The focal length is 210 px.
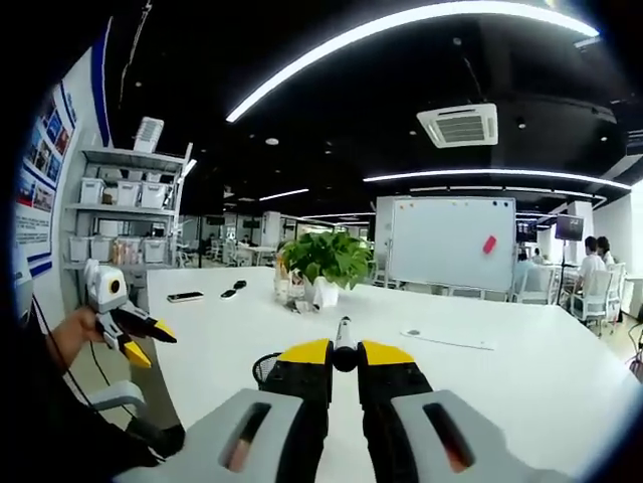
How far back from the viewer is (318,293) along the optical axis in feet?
2.652

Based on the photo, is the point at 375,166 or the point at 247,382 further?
the point at 375,166

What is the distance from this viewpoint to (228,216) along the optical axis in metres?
5.523

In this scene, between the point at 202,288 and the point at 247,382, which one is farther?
the point at 202,288

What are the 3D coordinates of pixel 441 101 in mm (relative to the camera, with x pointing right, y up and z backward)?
(1164, 1612, -1741)

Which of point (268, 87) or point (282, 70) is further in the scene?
point (268, 87)

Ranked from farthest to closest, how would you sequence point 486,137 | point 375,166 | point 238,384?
point 375,166 → point 486,137 → point 238,384

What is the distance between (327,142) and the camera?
319.7 centimetres

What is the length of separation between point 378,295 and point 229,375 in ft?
2.851

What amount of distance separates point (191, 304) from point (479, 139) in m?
3.225

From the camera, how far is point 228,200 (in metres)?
5.498

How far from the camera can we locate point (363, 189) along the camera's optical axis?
542.1cm

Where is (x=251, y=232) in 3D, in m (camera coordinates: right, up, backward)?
(-2.381, 0.360, -5.580)

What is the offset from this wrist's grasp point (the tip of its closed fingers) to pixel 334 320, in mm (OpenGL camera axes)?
(-21, -192, -547)

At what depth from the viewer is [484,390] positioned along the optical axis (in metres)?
0.245

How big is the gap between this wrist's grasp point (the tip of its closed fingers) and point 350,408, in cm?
23.8

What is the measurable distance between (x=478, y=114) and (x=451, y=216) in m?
1.492

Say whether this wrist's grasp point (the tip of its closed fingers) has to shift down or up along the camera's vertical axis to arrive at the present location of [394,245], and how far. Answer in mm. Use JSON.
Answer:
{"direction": "up", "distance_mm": 61}

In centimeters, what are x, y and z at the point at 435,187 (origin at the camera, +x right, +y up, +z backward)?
(245.8, 145.2, -475.5)

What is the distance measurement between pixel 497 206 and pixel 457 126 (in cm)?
152.9

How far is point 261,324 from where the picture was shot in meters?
0.588

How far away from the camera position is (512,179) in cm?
333.6

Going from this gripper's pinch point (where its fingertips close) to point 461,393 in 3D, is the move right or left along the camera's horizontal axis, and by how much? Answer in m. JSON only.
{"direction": "right", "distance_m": 0.209}

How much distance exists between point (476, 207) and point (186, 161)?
2.624 metres

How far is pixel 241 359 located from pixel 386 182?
496.8 centimetres

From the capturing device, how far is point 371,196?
5.338 m

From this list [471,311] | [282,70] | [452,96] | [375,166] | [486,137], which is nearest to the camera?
[471,311]
